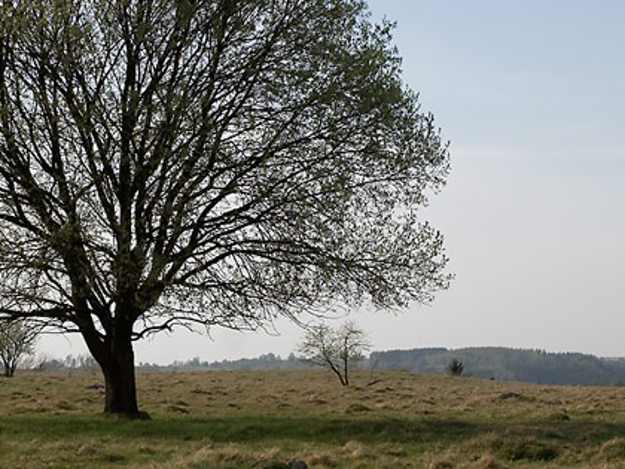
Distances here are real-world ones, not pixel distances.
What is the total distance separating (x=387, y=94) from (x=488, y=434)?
10.8 metres

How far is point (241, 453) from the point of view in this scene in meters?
19.7

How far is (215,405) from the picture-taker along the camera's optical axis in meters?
36.5

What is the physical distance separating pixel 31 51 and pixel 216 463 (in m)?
14.9

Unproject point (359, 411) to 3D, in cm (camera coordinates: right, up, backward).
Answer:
(179, -675, -3318)

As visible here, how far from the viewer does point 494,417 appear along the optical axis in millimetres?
30622

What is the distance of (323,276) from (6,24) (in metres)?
12.6

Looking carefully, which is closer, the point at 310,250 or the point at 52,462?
the point at 52,462

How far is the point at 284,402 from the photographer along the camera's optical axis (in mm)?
38175

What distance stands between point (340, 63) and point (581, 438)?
13.3 meters

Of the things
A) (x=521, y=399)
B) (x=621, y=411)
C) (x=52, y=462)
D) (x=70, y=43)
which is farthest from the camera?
(x=521, y=399)

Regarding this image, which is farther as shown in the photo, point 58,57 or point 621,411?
point 621,411

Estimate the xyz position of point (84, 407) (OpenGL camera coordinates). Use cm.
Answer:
(-882, -663, -3330)

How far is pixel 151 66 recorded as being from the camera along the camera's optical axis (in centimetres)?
2793

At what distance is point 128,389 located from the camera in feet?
95.9

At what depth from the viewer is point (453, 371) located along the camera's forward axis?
67.2m

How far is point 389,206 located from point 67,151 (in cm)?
1069

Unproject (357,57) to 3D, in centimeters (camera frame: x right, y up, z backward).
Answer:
(147, 574, -2732)

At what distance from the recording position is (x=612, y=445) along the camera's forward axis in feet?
71.5

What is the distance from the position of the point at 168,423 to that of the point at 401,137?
39.0 feet

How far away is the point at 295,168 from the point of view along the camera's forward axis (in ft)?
91.3

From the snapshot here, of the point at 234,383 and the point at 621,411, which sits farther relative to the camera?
the point at 234,383

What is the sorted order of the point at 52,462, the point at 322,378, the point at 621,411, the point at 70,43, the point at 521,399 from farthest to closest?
1. the point at 322,378
2. the point at 521,399
3. the point at 621,411
4. the point at 70,43
5. the point at 52,462
